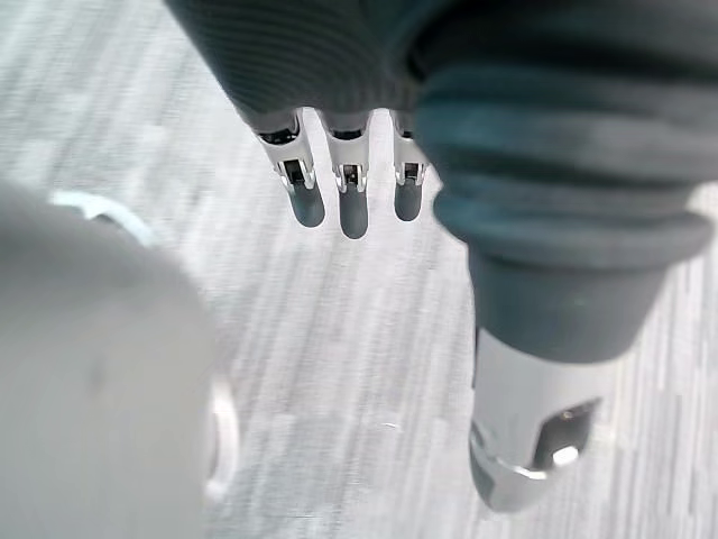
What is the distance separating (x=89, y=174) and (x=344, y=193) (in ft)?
1.46

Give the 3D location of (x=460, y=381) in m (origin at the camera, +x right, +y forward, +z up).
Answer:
(0.175, 0.649, -0.196)

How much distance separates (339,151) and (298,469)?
19.83 inches

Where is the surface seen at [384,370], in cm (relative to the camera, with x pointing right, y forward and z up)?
(2.6, 58.5, -15.8)

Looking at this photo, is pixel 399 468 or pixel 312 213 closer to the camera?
pixel 312 213

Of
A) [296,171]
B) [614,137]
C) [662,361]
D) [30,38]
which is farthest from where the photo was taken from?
[662,361]

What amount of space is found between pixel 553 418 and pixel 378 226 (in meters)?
0.56

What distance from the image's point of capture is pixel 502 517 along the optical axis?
0.66 meters

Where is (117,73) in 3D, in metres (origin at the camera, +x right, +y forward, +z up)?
(-0.344, 0.459, 0.279)

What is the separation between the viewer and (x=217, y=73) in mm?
66

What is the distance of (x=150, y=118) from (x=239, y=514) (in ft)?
1.84

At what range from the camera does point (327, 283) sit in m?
0.56

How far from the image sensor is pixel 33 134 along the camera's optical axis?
0.42m

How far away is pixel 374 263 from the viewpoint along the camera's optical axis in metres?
0.60

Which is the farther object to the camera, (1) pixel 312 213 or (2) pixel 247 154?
(2) pixel 247 154

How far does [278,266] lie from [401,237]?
23.1 centimetres

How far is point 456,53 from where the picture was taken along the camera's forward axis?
0.04 meters

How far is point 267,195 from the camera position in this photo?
1.742 feet

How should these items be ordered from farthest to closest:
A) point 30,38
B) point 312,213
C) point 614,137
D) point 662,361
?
point 662,361
point 30,38
point 312,213
point 614,137

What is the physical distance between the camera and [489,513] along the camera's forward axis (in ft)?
2.12

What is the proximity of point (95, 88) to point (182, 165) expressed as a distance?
0.457 ft

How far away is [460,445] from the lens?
2.076ft

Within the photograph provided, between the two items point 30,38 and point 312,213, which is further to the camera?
point 30,38
